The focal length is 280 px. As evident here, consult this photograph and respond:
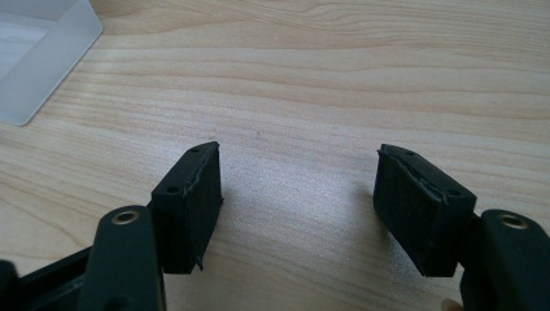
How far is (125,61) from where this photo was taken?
14.4 cm

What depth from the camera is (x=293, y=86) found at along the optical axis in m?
0.136

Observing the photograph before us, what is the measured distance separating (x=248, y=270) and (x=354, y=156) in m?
0.061

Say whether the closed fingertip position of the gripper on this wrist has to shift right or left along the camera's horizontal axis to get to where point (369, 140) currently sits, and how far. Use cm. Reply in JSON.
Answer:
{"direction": "right", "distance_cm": 3.2}

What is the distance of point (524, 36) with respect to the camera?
0.507 ft

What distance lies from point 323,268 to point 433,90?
10.1 cm

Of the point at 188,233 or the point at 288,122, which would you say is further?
the point at 288,122

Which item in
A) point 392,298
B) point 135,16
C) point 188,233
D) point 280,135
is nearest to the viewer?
point 188,233

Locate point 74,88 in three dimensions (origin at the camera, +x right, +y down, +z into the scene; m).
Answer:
(-0.096, -0.032, 0.135)

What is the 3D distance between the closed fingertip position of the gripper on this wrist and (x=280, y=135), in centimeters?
1.9

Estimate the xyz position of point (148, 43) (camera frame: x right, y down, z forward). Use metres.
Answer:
(-0.068, -0.060, 0.150)

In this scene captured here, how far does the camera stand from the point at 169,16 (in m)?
0.161

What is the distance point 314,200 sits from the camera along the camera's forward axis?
0.108 m

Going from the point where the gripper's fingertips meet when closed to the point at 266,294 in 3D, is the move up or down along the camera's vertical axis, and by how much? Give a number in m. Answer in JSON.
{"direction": "down", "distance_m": 0.039}

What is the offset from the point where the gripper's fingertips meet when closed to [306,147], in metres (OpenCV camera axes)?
(0.005, -0.010, 0.007)

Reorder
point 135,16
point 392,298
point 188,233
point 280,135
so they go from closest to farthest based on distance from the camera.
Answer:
point 188,233 < point 392,298 < point 280,135 < point 135,16

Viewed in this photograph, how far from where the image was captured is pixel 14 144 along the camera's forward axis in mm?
119

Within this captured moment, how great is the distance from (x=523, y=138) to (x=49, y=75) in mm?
217

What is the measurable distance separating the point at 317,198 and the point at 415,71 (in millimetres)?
87

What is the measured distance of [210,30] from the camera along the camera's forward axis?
0.511ft

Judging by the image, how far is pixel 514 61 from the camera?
0.145 metres

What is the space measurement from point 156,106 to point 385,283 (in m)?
0.118

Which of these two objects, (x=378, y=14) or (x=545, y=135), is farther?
(x=378, y=14)

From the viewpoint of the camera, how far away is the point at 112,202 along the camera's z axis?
10.7cm

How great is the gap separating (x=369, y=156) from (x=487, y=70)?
8.5 centimetres

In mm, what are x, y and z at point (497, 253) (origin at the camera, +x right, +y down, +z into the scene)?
(43, 19, 54)

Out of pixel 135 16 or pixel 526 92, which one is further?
pixel 135 16
